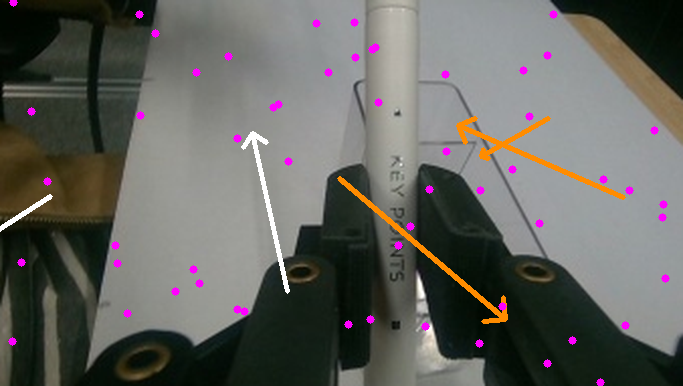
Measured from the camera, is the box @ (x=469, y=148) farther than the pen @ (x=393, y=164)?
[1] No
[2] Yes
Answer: 2
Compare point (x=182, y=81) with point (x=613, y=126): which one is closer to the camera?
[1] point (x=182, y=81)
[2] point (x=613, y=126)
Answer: 1
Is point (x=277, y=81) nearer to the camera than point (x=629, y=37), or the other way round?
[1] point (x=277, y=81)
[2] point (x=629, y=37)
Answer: 1
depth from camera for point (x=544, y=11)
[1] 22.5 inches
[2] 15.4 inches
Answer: 1
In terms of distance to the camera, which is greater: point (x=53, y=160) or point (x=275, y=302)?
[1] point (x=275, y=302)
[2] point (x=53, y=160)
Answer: 2
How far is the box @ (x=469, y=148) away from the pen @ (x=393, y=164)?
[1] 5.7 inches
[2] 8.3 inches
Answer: 1
